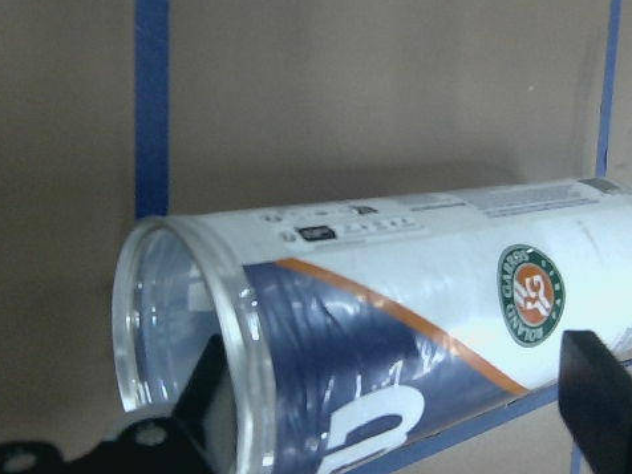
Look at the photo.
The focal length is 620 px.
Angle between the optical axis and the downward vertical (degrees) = 36
